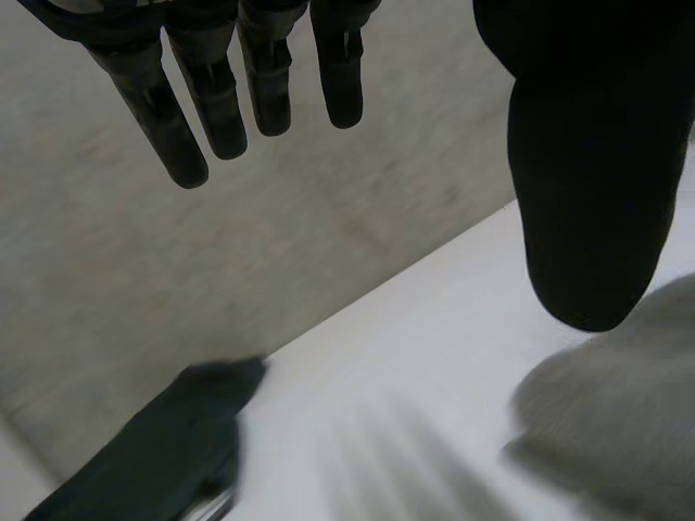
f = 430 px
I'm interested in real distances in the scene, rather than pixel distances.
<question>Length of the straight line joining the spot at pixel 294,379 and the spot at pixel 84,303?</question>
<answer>roughly 13.5 inches</answer>
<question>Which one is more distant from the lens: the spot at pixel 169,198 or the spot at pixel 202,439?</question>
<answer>It would be the spot at pixel 169,198.</answer>
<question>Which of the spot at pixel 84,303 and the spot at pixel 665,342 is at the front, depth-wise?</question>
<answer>It looks like the spot at pixel 665,342 is nearer.</answer>
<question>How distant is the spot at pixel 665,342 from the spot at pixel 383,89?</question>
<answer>About 22.1 inches, straight-line.</answer>
